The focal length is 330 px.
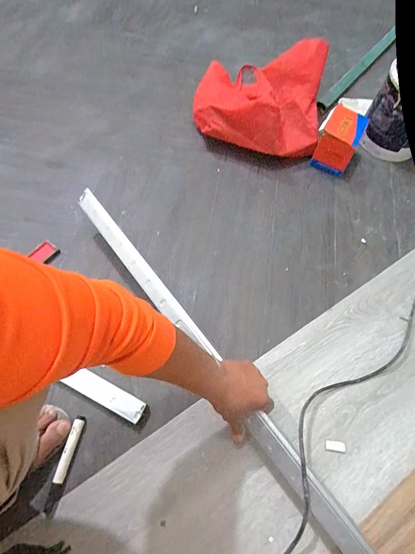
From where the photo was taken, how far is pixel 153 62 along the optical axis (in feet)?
3.58

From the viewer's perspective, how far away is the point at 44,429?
1.843 ft

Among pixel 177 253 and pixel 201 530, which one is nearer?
pixel 201 530

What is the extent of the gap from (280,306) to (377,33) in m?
1.22

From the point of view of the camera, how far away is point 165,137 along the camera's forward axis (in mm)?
923

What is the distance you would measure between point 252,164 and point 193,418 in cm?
63.6

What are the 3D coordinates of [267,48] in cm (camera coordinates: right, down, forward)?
(20.1, -76.8, 110.5)

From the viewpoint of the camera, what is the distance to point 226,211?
81.1cm

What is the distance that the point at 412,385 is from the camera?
640 millimetres

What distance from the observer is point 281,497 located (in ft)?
1.79

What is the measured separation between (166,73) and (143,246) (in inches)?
25.88

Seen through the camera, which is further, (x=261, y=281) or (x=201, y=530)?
(x=261, y=281)

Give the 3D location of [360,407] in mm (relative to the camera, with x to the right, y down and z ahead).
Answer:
(288, 246, 619)

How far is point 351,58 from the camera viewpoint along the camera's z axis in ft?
3.97

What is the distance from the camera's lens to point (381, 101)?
32.03 inches

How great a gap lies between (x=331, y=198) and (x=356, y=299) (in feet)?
0.90

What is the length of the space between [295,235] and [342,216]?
134mm

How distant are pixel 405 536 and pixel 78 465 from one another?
54.6 cm

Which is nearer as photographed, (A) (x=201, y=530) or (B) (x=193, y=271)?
(A) (x=201, y=530)

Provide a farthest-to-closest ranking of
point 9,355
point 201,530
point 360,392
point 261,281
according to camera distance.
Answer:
point 261,281, point 360,392, point 201,530, point 9,355

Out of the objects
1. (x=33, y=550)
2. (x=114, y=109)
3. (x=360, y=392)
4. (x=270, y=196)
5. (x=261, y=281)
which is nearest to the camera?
(x=33, y=550)

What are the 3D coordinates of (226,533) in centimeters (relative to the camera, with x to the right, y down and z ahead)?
(3.1, 41.1, 52.5)

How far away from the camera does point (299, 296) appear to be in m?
0.72
